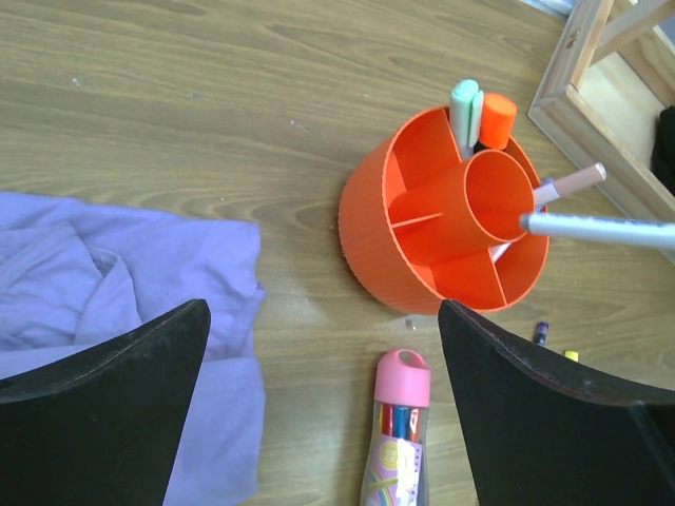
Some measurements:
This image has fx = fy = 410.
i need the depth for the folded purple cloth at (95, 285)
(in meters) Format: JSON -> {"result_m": 0.245}
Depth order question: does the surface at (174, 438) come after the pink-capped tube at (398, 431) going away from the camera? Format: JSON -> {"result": false}
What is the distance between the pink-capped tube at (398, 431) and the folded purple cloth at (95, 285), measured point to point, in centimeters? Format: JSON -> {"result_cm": 22.5}
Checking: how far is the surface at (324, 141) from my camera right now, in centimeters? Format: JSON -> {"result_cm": 35.7}
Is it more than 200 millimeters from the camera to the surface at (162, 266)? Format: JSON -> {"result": true}
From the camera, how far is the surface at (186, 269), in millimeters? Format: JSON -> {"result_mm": 259}
